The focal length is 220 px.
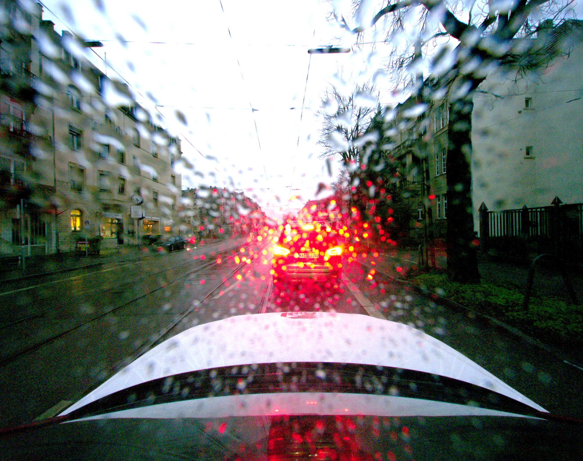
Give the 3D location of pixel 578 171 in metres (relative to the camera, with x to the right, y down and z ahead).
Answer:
(19.45, -3.92, 15.00)

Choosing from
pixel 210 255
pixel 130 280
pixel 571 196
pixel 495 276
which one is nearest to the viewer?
pixel 495 276

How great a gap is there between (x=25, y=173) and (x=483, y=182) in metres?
33.6

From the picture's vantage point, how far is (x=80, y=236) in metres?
16.0

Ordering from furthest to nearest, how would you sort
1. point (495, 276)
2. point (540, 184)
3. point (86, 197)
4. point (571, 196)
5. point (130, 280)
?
1. point (86, 197)
2. point (540, 184)
3. point (571, 196)
4. point (130, 280)
5. point (495, 276)

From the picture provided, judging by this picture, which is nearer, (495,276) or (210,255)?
(495,276)

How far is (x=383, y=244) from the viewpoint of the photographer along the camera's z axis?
1956cm

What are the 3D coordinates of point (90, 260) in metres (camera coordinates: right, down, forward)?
(-12.83, 1.93, 13.66)

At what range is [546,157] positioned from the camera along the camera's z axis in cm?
1681

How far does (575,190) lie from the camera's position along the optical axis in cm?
1518

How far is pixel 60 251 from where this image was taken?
17.0 metres

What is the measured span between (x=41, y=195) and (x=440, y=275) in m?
24.7

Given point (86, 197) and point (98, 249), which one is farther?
point (86, 197)

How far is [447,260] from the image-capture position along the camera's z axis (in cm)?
566

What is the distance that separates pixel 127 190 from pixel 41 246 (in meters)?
8.95

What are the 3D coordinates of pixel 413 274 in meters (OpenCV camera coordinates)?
(3.74, 1.42, 6.91)

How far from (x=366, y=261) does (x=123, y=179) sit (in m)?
25.4

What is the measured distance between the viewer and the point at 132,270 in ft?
30.7

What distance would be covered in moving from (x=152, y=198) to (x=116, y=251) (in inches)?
498

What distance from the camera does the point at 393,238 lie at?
16.5 m

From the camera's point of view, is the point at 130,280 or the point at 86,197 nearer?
the point at 130,280

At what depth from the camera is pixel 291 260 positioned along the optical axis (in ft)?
17.2

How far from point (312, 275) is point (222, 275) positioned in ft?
12.5
